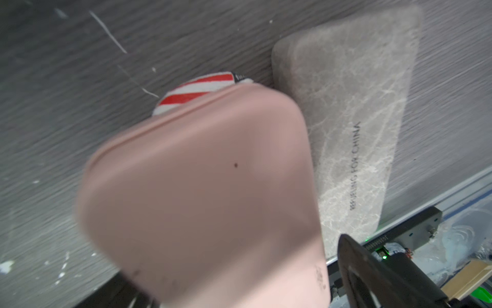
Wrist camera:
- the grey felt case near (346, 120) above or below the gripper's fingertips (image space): Above.
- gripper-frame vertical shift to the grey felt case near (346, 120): 6 centimeters up.
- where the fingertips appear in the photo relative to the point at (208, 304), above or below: Above.
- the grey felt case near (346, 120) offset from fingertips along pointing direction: 2 centimeters.
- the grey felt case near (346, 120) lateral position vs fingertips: 5 centimeters right.
